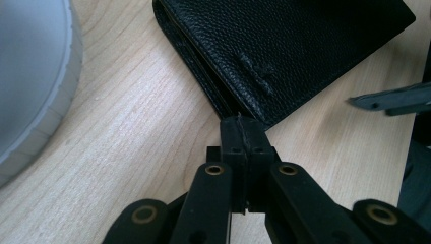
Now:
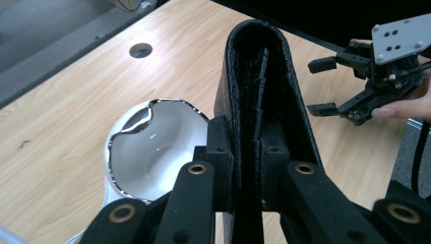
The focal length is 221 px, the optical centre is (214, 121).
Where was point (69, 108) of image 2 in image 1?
out of view
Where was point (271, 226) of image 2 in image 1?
hidden
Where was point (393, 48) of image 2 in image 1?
out of view
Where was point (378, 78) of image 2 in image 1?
out of view
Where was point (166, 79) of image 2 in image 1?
out of view
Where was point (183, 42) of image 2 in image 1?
out of view
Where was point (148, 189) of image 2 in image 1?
out of view
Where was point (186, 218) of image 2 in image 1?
on the gripper
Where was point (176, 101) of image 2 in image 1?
out of view
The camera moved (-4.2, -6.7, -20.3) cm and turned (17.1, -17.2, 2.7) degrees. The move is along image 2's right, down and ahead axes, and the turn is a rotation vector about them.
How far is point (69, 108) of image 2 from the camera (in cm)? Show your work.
Same point in image 1: out of view, so can't triangulate
Estimated depth ~ 38.6 cm
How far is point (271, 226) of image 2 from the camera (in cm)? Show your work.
Same point in image 1: hidden, so can't triangulate
Estimated depth ~ 29.2 cm
